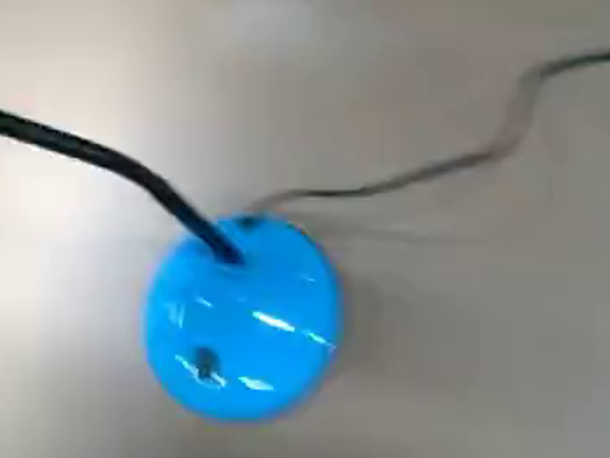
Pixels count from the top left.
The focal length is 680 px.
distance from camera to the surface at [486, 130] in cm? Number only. 43.8
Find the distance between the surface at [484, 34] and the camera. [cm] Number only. 45.9
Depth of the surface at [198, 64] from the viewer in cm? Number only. 51.7
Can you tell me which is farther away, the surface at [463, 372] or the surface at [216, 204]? surface at [216, 204]
